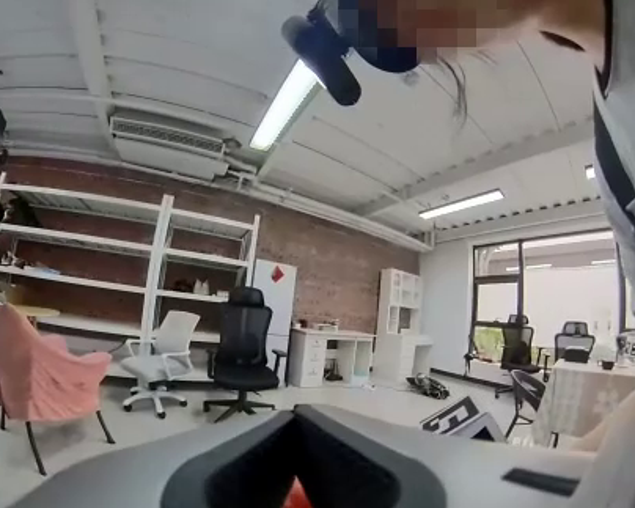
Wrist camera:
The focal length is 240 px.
Prompt: Say which is nearer to the lens: the brick wall located at column 329, row 274 or the spot at pixel column 159, row 158. Write N/A for anything that's not in the picture.
Response: The spot at pixel column 159, row 158.

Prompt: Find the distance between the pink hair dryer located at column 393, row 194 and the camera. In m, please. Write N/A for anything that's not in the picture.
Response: N/A

Prompt: Say the depth of the spot at pixel column 98, row 261. In m, please.
Response: ~1.95 m.

Prompt: Between the black office chair located at column 241, row 349 and the spot at pixel column 280, row 151, which is further from where the shot was taken? Write N/A for anything that's not in the picture.
Response: The spot at pixel column 280, row 151.

